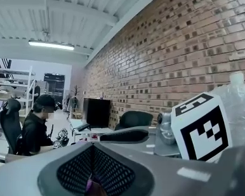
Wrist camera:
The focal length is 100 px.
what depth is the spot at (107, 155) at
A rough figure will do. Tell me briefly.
The camera is separated from the spot at (107, 155) by 8 centimetres.
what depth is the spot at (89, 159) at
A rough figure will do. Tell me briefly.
The camera is separated from the spot at (89, 159) by 9 centimetres.
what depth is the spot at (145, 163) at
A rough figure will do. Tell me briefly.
The camera is separated from the spot at (145, 163) by 7 centimetres.
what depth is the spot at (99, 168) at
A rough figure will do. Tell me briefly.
The camera is separated from the spot at (99, 168) by 9 centimetres.
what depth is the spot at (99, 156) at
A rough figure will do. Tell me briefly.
The camera is separated from the spot at (99, 156) by 9 centimetres.
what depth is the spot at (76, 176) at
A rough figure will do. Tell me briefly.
The camera is separated from the spot at (76, 176) by 6 centimetres.
